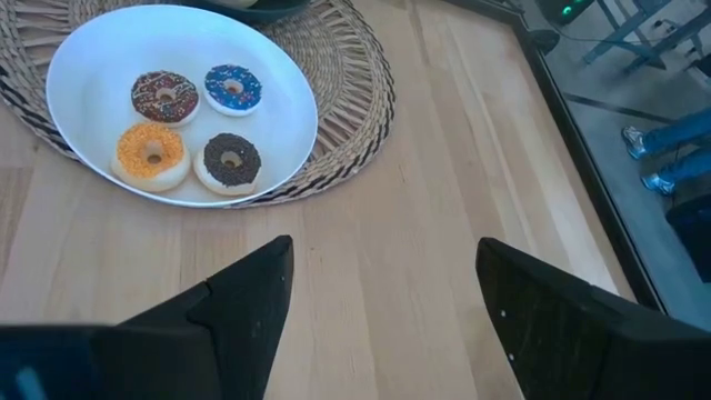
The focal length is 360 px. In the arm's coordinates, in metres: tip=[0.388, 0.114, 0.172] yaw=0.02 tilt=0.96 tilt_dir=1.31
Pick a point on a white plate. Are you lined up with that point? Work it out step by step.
White plate: at (282, 117)
Going straight down, the gripper lands at: (272, 350)
Error right in the picture ≈ -0.020 m (measured in the arm's xy plane; from this camera angle, the point appears right of the landing spot)
Error up in the picture ≈ 0.197 m
Picture right, in the arm's axes = (cos(yaw), sin(yaw)) = (cos(0.02), sin(0.02)) = (1.000, 0.020)
Picture up, in the arm's axes = (-sin(yaw), cos(yaw)) = (-0.020, 1.000)
Move = error right * picture right + error up * picture up = -0.020 * (1.000, 0.020) + 0.197 * (-0.020, 1.000) = (-0.024, 0.197) m
Target = tip + move = (0.388, 0.114) + (-0.024, 0.197) = (0.364, 0.311) m
Distance to move = sqrt((-0.024)^2 + 0.197^2) = 0.198 m
Lined up (within 0.02 m)? 0.198 >= 0.02, so no
